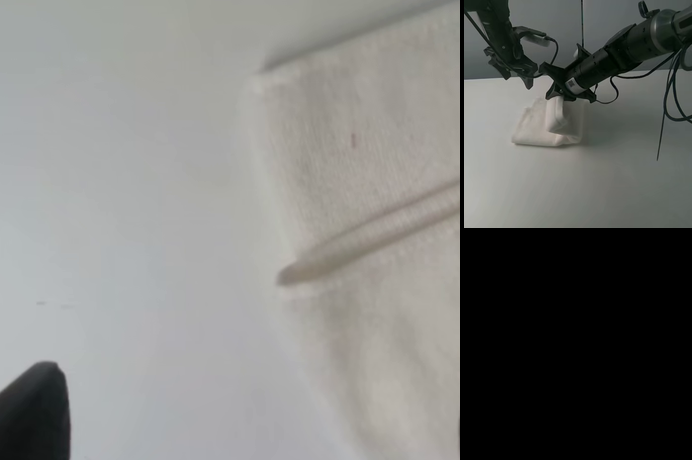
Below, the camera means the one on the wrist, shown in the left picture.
Where's the towel at (413, 189) relative to the claw, left or right?
right
Give the up/down error between the gripper's forward axis and the towel at (413, 189), measured in the wrist camera view. (Unit: centimeters)
0.5 cm up
